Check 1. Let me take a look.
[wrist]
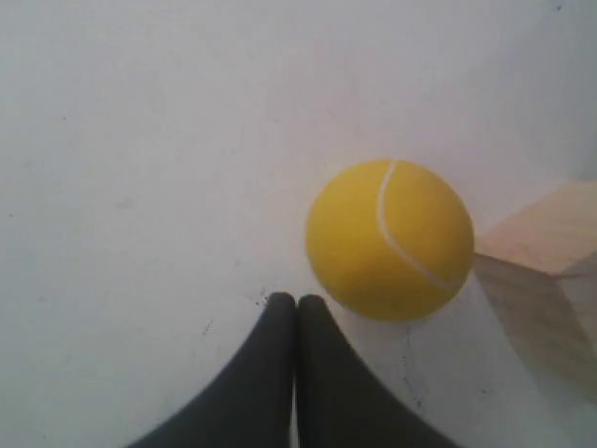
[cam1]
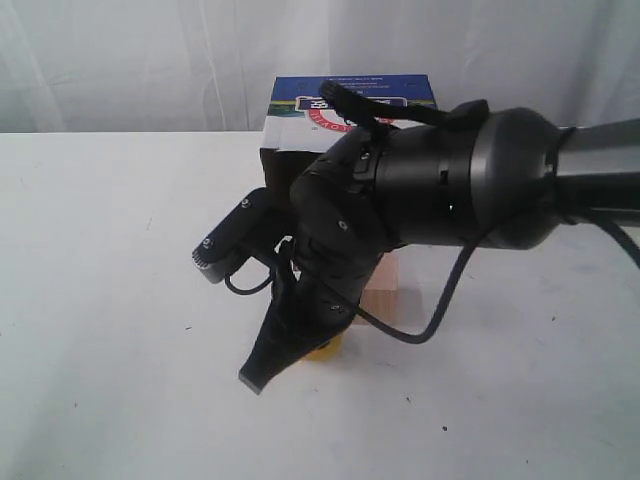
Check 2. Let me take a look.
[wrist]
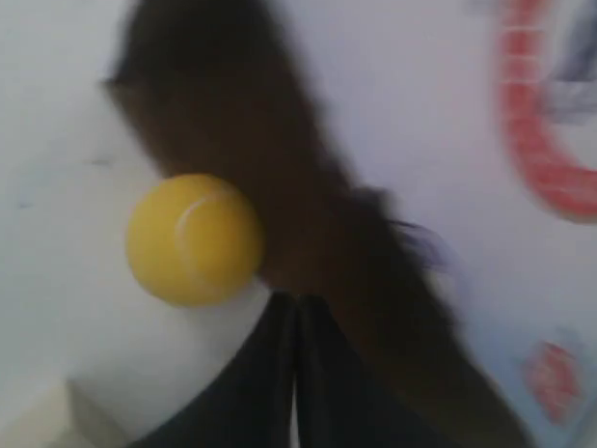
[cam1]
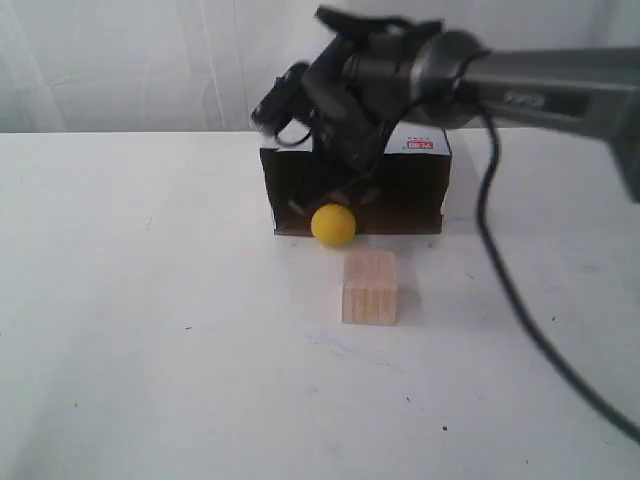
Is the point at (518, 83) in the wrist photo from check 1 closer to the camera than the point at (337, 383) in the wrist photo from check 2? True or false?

false

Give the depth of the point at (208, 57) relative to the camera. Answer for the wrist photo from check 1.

approximately 7.2 inches

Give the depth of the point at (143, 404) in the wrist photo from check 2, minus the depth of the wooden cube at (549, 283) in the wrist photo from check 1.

2.7 inches

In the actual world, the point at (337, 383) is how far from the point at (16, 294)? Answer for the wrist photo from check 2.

approximately 6.6 inches

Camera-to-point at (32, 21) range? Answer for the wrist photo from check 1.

approximately 6.8 inches

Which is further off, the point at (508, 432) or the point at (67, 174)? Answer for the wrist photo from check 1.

the point at (508, 432)

